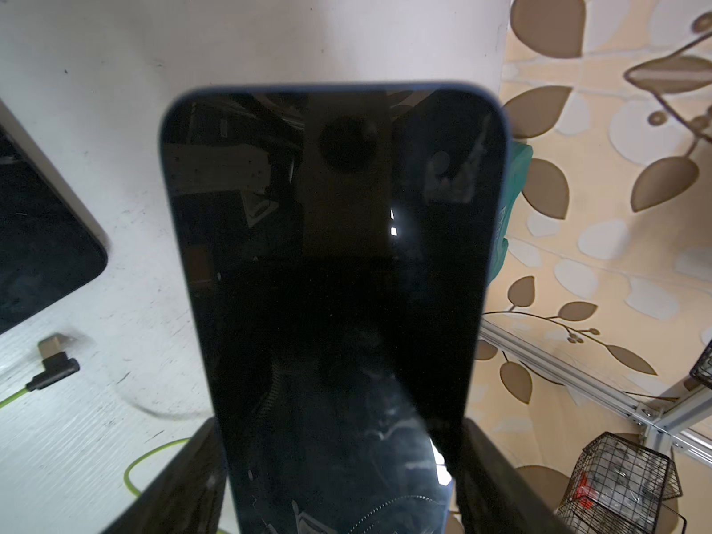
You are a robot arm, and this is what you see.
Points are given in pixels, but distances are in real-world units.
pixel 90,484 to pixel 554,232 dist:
26.5 inches
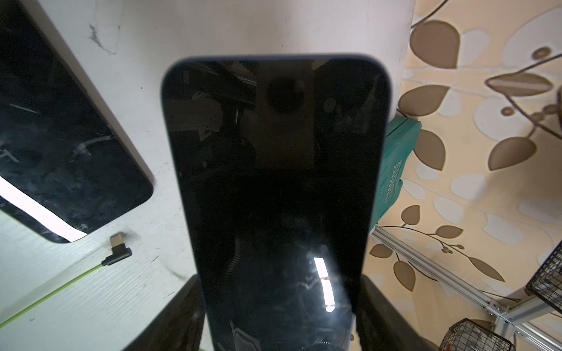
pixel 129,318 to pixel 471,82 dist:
24.6 inches
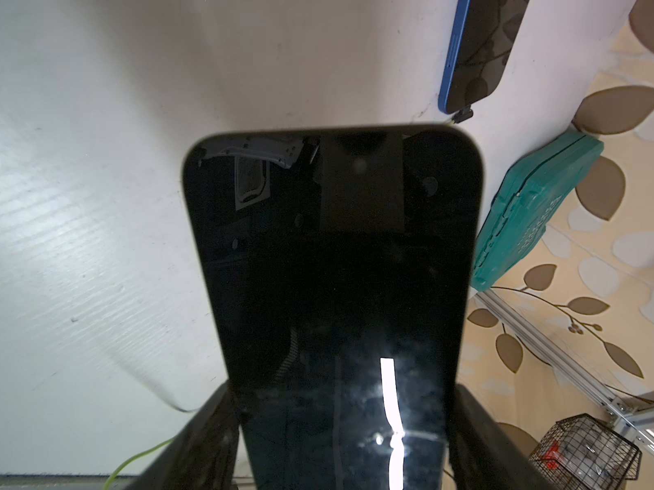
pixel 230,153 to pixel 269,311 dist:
1.6 inches
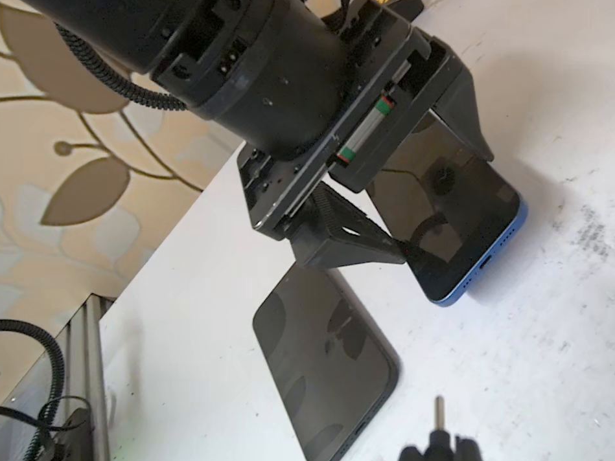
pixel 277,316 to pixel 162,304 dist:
8.8 inches
